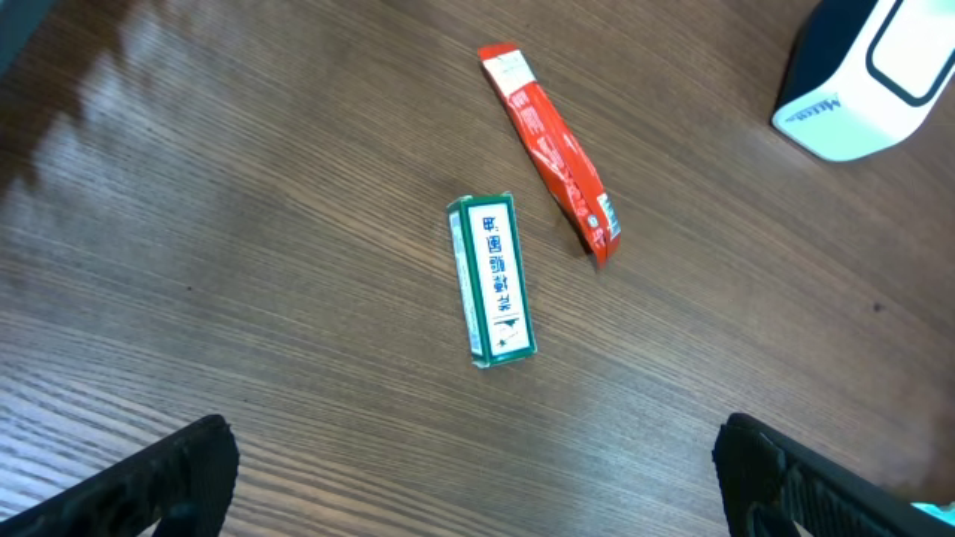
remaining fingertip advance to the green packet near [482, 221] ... 184 millimetres
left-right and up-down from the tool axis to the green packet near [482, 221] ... 2 millimetres to the right, then 23 millimetres down
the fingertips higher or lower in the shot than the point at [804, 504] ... higher
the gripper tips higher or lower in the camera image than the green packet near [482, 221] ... lower
